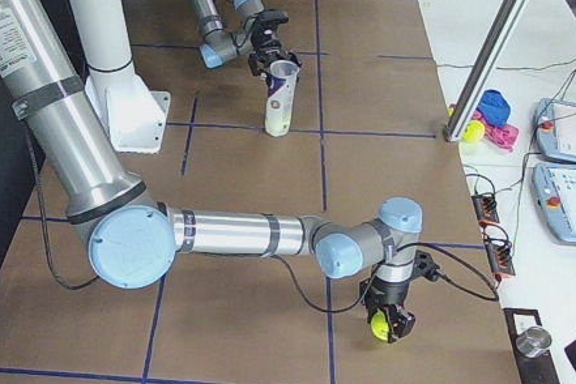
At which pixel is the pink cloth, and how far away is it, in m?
(506, 136), 1.578 m
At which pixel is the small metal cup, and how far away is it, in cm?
(532, 341), 108.3 cm
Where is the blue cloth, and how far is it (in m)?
(493, 105), 1.679 m
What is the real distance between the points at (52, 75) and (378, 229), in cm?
56.1
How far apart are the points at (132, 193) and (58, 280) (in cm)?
62.1
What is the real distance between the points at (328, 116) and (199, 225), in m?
0.84
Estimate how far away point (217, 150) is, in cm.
141.7
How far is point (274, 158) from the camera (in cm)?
140.5
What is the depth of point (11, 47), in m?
0.56
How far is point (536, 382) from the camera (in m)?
1.06
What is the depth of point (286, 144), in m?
1.43
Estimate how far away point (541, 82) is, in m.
1.77
